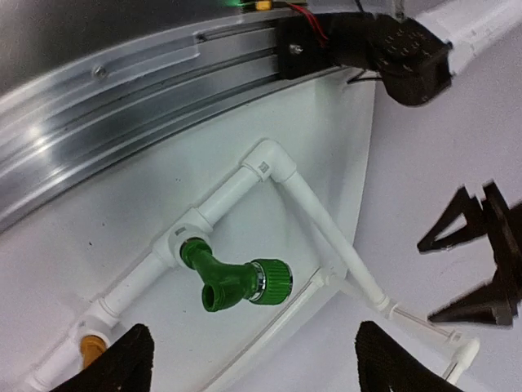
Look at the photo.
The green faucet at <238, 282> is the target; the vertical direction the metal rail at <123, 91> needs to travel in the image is down.
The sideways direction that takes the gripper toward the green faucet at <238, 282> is left.
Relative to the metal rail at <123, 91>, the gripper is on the right.
